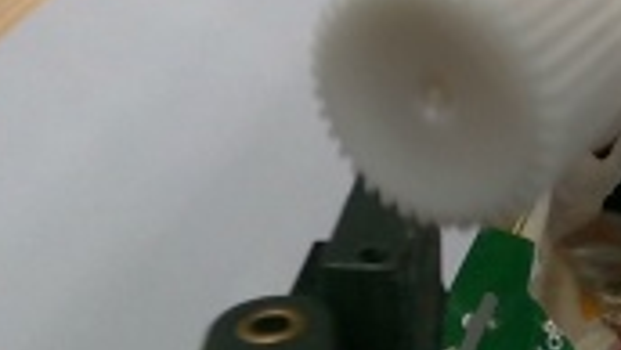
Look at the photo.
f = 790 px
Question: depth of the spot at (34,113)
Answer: 363mm

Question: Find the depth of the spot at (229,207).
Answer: 313mm

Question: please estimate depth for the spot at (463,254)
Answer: 279mm

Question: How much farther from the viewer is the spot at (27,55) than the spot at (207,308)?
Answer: 98mm

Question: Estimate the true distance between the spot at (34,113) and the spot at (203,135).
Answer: 77mm

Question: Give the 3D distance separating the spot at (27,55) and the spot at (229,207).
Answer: 137mm

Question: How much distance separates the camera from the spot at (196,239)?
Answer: 307mm

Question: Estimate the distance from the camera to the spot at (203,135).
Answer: 337mm

